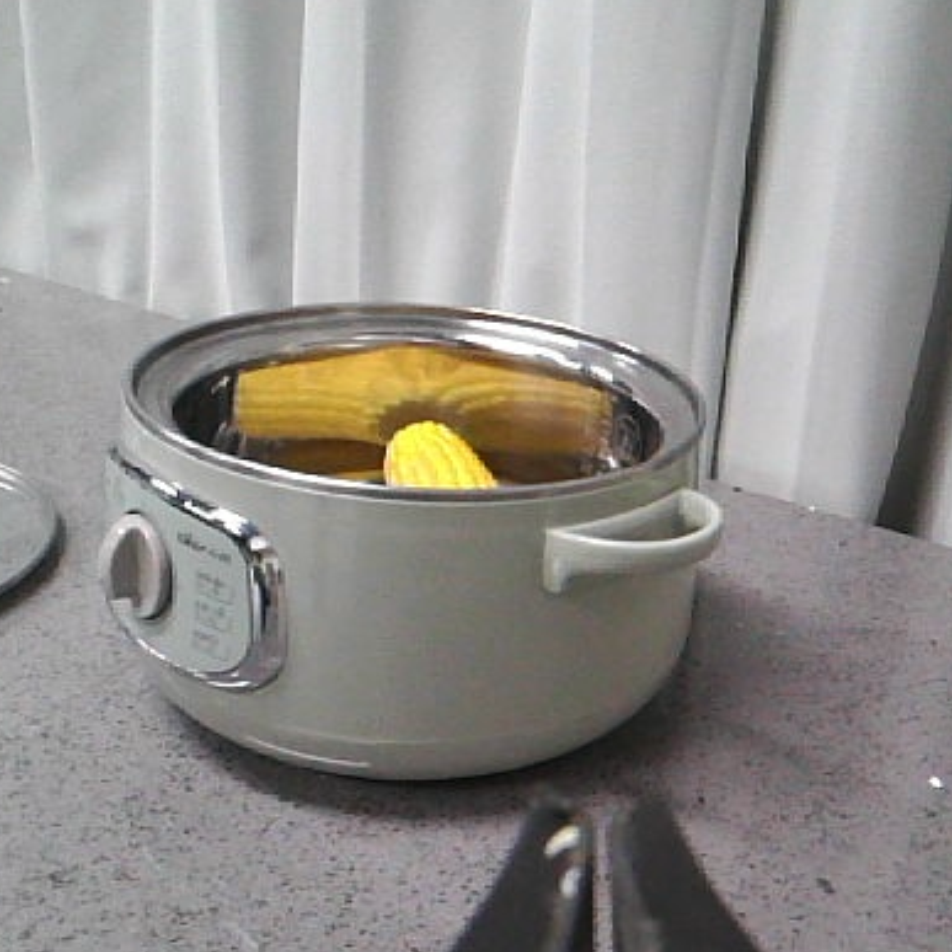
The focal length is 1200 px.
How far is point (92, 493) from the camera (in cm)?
69.3
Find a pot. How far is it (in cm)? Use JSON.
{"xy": [350, 626], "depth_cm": 42.1}
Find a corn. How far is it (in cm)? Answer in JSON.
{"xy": [426, 453], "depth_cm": 53.0}
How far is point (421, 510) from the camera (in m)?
0.406
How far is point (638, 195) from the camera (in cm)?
75.0
